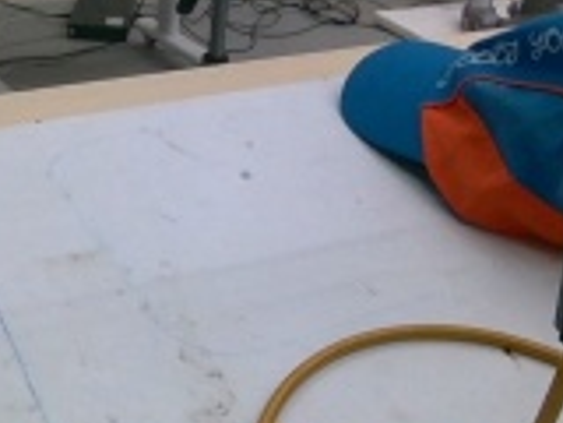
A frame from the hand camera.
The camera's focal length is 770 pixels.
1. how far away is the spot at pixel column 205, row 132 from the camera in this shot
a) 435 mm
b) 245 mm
a
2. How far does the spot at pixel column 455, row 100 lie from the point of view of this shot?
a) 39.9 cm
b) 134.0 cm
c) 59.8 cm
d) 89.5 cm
a
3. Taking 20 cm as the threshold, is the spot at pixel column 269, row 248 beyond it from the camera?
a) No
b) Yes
b
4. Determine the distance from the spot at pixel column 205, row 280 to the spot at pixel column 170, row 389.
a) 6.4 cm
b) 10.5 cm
a
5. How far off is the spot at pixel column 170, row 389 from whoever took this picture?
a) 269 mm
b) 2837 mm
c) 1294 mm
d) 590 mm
a
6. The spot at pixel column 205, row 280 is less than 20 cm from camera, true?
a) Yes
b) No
b
